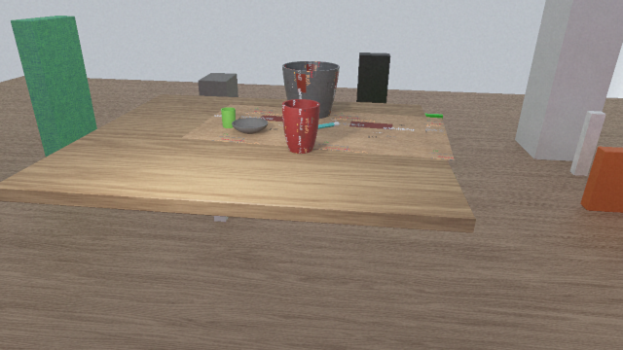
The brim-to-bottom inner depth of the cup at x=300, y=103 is 9.6 cm.
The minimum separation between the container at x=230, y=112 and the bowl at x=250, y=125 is 1.2 cm.
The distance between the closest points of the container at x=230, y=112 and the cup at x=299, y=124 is 19.0 cm.
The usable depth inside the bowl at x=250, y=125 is 1.8 cm.
